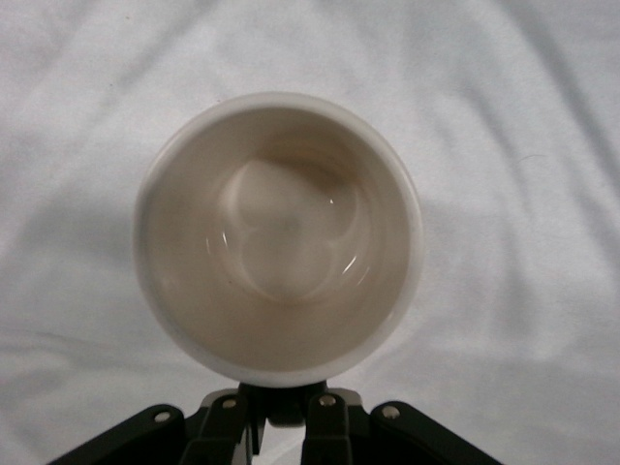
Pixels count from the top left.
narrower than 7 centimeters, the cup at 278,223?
No.

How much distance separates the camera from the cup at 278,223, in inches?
7.8 inches.

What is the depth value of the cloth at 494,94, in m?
0.242 meters.

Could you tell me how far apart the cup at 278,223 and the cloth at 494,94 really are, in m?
0.167 meters.

